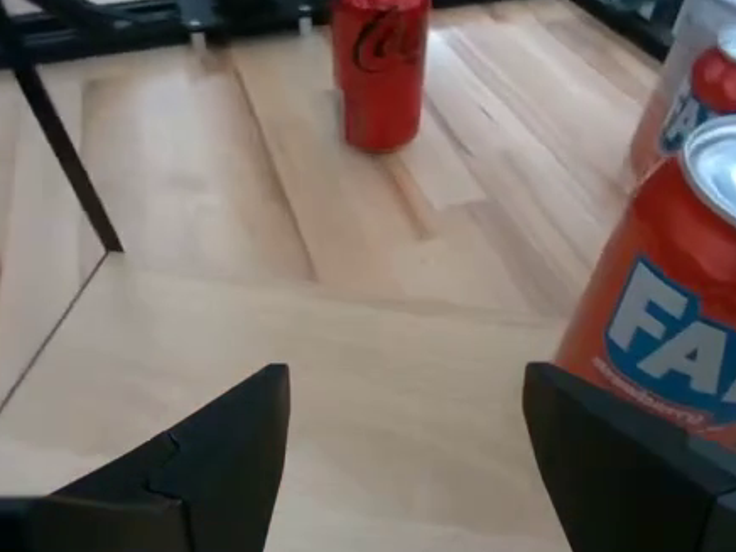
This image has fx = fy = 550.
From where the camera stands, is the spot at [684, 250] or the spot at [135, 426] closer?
spot at [684, 250]
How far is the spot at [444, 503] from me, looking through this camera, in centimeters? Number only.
19.7
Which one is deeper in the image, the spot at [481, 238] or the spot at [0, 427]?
spot at [481, 238]
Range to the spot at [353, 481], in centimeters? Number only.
20.2
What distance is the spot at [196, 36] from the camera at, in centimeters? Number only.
52.4
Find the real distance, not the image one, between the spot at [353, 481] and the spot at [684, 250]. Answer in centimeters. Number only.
13.6
